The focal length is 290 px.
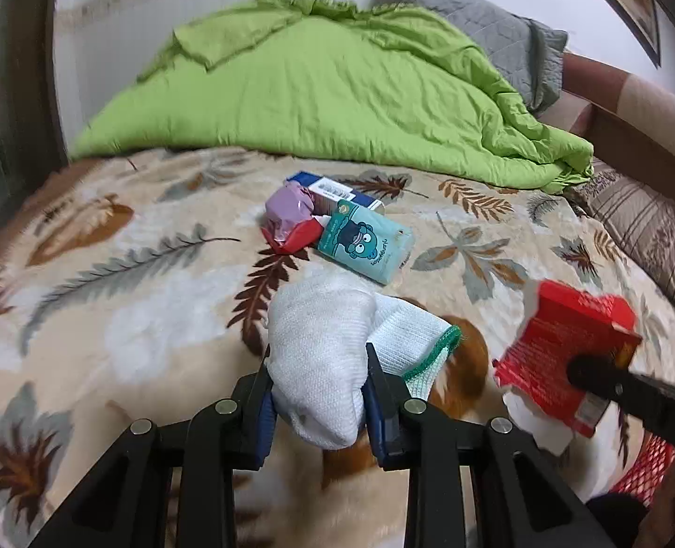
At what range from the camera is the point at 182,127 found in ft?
1.355

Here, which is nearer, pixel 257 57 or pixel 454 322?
pixel 454 322

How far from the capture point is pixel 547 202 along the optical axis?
52.7 cm

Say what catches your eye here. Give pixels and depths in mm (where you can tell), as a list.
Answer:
- blue-and-white box [332, 192]
- teal tissue pack [365, 246]: 250 mm
- white sock [323, 340]: 89 mm
- crumpled purple wrapper [288, 209]: 264 mm
- bed [144, 293]: 198 mm
- green duvet [314, 87]: 465 mm

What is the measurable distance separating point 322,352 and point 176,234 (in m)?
0.242

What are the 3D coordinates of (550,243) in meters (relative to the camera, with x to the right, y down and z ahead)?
(0.349, -0.051, 0.377)

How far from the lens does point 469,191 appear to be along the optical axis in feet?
1.537

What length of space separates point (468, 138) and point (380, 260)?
529 millimetres

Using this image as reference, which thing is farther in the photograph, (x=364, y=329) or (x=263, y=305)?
(x=263, y=305)

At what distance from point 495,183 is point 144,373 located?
64.7 centimetres

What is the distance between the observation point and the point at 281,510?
104 mm

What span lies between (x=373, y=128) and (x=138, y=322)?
49.6 centimetres

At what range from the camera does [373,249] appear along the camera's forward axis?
248 mm

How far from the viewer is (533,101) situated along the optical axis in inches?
27.93

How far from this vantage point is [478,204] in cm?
42.6

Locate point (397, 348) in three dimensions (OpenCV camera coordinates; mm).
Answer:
(26, 32, 121)

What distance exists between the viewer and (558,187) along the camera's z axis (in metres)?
0.570

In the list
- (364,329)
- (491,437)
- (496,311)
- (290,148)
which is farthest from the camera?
(290,148)
